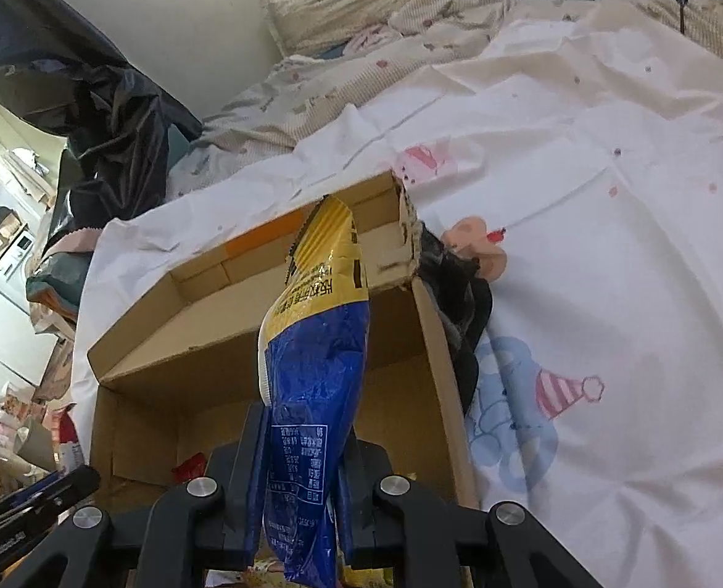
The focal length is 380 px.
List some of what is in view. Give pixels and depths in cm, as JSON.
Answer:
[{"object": "dark cloth", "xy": [455, 290], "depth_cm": 30.4}]

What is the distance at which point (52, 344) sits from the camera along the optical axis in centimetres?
206.9

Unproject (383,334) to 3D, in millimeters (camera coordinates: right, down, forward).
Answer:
(15, 26, 251)

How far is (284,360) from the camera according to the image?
9.8 cm

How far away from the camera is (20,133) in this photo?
205.2 cm

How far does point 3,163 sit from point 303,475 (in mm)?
3410

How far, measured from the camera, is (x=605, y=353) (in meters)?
0.23

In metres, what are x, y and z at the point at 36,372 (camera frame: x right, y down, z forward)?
(-2.178, 0.515, 1.836)

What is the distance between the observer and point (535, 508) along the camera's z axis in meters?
0.20

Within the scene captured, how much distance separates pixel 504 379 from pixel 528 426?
43mm

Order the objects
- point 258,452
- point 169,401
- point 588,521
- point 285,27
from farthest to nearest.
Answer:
point 285,27 > point 169,401 > point 588,521 > point 258,452

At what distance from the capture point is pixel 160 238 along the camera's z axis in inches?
24.05

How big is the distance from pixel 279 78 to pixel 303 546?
4.318 ft

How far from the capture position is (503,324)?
0.966 feet

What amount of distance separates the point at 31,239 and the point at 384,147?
297.4cm

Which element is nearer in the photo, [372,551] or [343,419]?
[372,551]

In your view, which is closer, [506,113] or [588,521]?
[588,521]

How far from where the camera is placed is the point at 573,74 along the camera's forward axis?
43.7 centimetres
